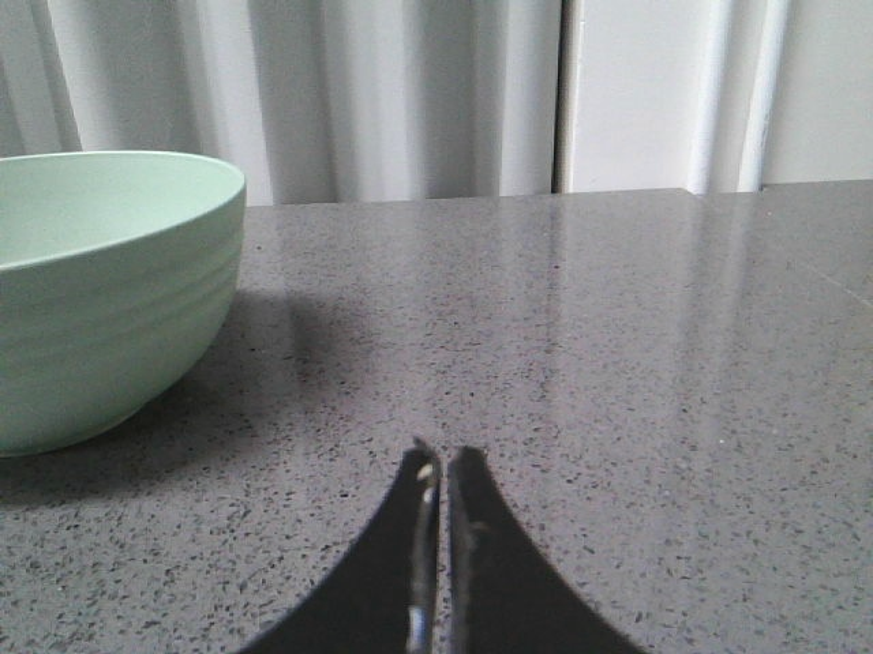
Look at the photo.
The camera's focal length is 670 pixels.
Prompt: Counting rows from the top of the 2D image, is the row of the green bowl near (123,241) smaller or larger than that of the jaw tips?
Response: smaller

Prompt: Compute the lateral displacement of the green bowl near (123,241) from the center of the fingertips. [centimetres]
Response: 10.3 centimetres to the left

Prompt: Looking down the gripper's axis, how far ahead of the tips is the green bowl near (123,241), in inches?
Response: 4.6 inches

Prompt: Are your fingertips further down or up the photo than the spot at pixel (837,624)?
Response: up

